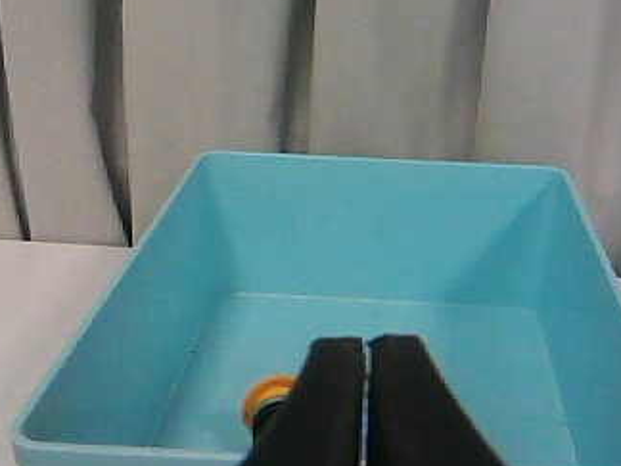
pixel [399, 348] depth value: 109 mm
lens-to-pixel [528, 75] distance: 590 mm
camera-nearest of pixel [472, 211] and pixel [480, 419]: pixel [480, 419]
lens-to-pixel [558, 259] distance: 563 mm
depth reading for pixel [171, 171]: 659 mm
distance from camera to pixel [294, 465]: 84 mm
